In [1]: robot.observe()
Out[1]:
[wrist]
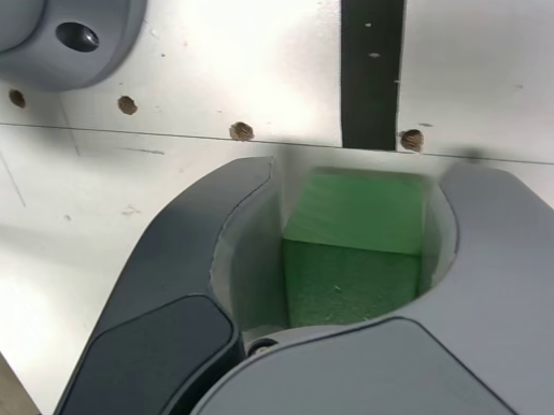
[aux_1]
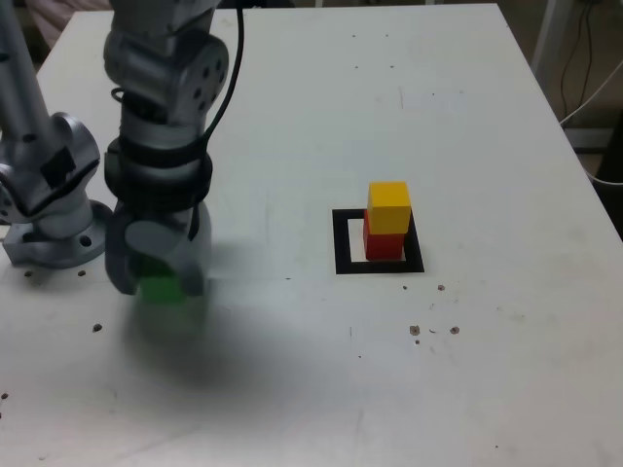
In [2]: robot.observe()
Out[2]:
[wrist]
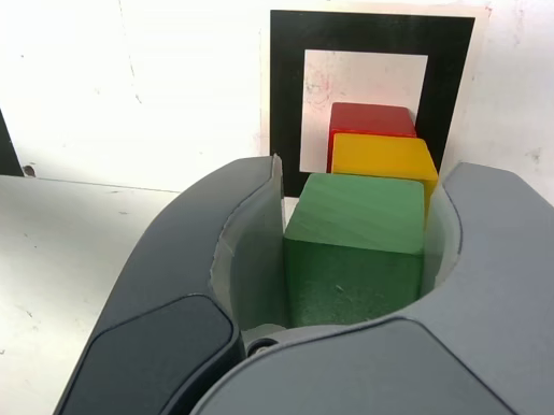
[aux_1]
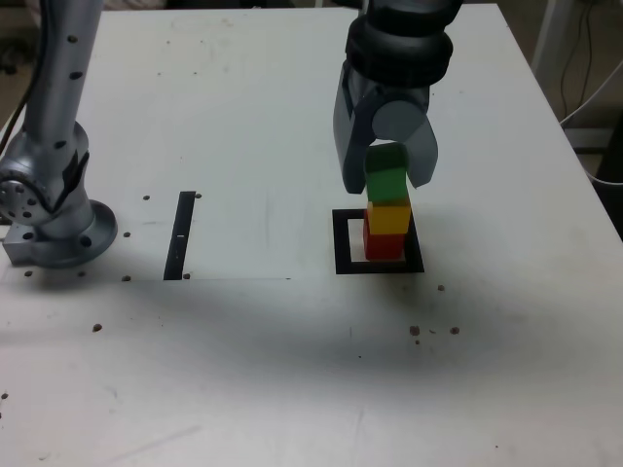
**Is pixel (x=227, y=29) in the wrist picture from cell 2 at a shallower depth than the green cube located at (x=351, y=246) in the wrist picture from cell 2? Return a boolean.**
False

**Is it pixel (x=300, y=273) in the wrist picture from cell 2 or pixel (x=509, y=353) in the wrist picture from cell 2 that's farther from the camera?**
Pixel (x=300, y=273) in the wrist picture from cell 2.

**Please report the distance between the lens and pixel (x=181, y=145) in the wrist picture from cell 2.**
25.3 centimeters.

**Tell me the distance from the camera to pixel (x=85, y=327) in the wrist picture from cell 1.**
28.7 centimeters.

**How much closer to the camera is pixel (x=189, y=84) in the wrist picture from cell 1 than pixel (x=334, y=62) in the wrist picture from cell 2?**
5.4 centimeters.

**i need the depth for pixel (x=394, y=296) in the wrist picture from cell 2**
11.5 centimeters.

